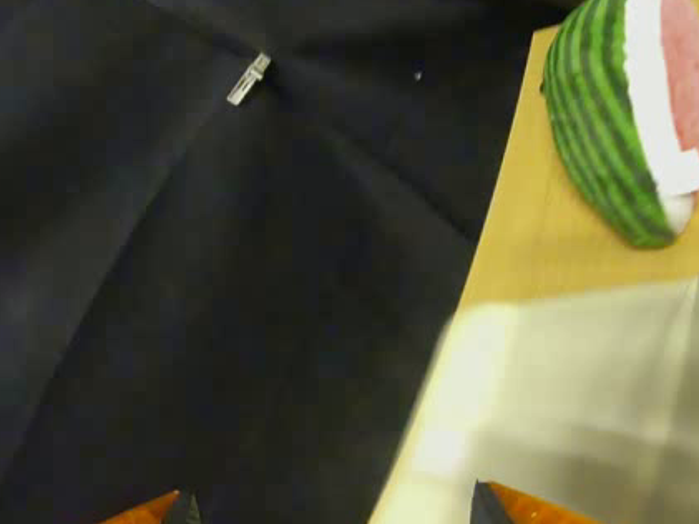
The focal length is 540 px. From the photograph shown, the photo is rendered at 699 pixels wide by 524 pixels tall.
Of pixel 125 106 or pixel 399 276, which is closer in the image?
pixel 125 106

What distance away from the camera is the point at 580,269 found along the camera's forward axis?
0.49 metres

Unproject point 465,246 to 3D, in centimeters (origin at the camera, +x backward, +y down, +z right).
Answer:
(-111.2, -3.8, 24.1)

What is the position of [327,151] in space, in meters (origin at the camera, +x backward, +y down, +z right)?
(-0.958, -0.227, -0.038)

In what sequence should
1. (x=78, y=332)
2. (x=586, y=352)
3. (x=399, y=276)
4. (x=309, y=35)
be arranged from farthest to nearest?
(x=399, y=276)
(x=309, y=35)
(x=78, y=332)
(x=586, y=352)

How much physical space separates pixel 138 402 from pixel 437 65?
2.551ft

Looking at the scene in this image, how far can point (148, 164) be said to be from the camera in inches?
31.08

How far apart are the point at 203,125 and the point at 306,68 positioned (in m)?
0.23

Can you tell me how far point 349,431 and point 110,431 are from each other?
1.389 ft

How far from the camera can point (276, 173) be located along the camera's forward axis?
90.5 cm

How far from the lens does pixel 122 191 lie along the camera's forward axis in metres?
0.76

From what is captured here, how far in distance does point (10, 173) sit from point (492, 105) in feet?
2.58

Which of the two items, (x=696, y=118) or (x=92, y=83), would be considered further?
(x=92, y=83)

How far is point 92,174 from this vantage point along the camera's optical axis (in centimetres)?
73.9

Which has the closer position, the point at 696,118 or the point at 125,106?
the point at 696,118

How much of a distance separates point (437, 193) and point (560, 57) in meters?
0.65

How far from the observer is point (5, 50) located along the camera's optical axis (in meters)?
0.66

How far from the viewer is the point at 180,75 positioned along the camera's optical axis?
2.692ft

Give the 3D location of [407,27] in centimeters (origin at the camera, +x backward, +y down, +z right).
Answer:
(-79.1, -42.9, 9.4)

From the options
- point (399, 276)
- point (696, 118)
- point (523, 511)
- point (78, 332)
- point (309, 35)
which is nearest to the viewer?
point (523, 511)

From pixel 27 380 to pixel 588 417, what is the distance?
70.7cm

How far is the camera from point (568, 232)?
525 millimetres

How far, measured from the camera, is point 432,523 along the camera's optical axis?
459mm
